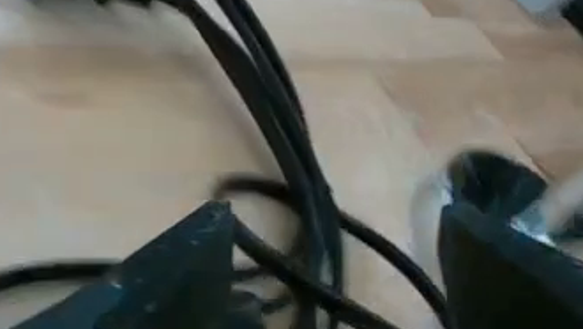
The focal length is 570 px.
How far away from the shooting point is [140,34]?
0.672 feet

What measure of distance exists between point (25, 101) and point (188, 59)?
73 millimetres

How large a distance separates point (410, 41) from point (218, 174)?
0.695 ft

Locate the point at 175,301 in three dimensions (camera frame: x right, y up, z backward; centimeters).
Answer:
(-1.4, -1.7, -7.1)

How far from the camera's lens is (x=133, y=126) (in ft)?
0.579

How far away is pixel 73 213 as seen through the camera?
0.475ft

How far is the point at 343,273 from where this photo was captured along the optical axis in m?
0.195

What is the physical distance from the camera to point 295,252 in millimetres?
189

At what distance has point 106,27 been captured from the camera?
19.6cm

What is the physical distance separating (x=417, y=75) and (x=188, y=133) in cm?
18.4

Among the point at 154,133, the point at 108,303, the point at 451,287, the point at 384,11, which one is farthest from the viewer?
the point at 384,11

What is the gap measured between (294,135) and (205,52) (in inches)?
2.25

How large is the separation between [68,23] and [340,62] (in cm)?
14.4

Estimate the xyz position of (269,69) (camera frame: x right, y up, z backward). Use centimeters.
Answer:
(-0.8, 3.4, -20.2)

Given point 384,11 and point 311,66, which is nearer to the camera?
point 311,66

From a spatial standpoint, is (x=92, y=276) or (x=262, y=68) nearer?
(x=92, y=276)

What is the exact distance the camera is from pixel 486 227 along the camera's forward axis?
0.307 ft

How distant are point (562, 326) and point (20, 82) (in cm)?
14.6

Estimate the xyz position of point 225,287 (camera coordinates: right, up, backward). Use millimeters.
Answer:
(-11, -21, -99)

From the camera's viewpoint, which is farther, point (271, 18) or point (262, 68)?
point (271, 18)

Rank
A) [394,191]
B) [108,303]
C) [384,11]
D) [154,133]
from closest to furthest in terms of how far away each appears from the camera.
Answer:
[108,303]
[154,133]
[394,191]
[384,11]

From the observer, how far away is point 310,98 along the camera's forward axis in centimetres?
25.3

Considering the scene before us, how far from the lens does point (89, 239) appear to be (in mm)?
144
